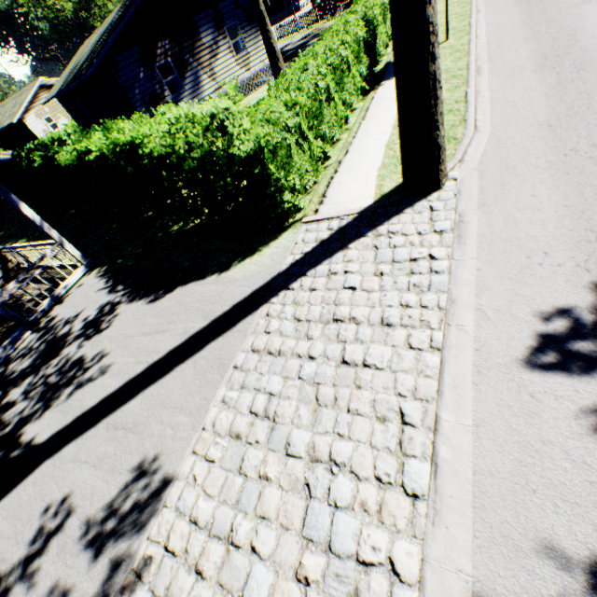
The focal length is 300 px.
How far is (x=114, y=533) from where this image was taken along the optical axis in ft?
13.2

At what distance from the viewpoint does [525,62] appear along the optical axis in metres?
8.88

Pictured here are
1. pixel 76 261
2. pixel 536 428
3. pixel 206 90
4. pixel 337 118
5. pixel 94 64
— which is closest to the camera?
pixel 536 428

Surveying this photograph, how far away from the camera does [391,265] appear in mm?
5379

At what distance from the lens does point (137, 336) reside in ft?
22.1

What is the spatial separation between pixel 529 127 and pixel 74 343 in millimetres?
11914

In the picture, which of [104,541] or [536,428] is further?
[104,541]

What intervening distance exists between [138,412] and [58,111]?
161ft

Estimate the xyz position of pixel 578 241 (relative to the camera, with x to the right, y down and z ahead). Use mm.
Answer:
(4149, -849, 4418)

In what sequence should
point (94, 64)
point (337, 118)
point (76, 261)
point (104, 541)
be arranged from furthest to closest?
point (94, 64) → point (76, 261) → point (337, 118) → point (104, 541)

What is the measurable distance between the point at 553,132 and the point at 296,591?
29.4ft

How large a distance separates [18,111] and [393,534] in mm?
50783

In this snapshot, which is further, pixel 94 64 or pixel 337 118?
pixel 94 64

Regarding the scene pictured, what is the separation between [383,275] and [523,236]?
2249 millimetres

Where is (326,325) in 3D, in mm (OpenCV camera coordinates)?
(460, 444, 4988)

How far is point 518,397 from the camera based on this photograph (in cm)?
340

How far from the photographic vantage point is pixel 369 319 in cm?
475

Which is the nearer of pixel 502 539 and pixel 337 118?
pixel 502 539

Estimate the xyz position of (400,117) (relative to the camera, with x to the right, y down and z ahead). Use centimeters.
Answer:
(191, -339, 558)

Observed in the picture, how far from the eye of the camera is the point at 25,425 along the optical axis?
6.08 m

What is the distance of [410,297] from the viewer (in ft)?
15.7

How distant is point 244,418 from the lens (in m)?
4.42

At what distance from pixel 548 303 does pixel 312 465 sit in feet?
12.3
